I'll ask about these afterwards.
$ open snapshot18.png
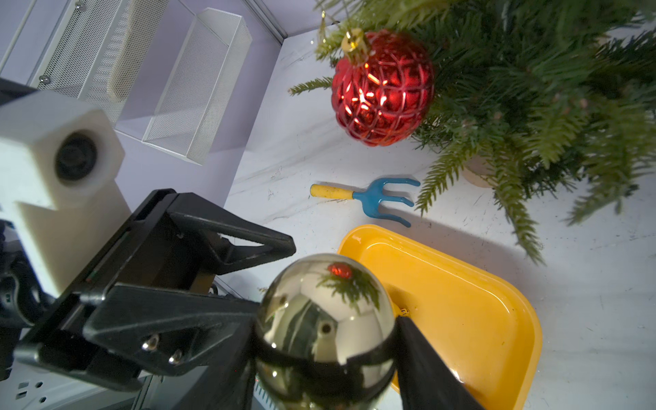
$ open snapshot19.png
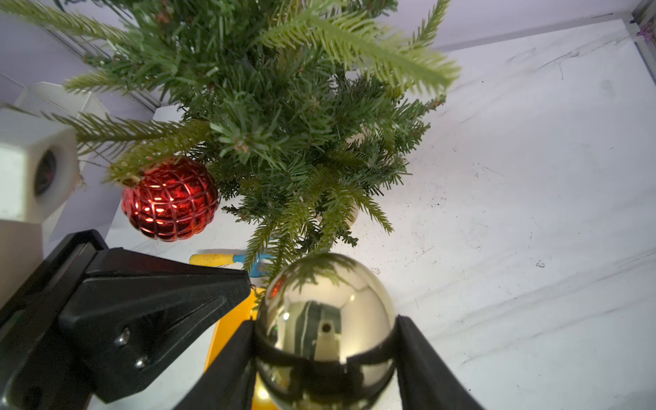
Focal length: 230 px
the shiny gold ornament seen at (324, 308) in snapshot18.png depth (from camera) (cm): 8.0
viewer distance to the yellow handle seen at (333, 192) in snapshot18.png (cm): 47.0
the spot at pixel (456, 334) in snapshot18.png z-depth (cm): 31.5
